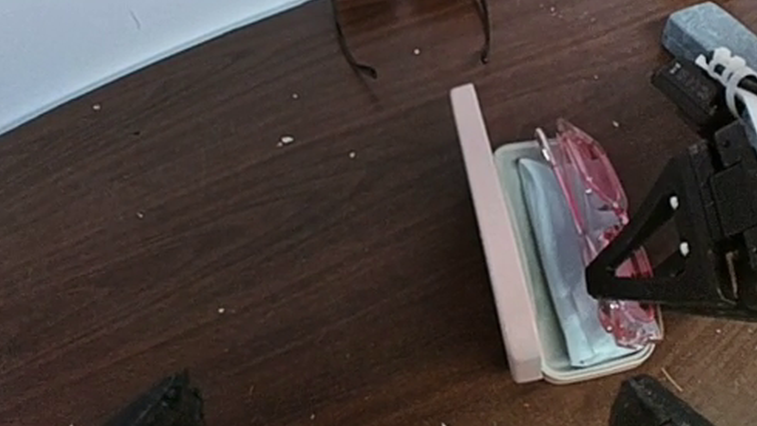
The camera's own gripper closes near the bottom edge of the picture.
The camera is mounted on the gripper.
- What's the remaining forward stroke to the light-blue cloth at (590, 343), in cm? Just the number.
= 12.7
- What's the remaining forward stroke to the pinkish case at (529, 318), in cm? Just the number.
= 9.1
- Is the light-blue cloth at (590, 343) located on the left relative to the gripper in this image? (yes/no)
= no
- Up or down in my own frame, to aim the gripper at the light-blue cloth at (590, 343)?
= down
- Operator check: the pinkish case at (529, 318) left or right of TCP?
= right
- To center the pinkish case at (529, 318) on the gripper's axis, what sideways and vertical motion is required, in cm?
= right by 5.0 and down by 6.2
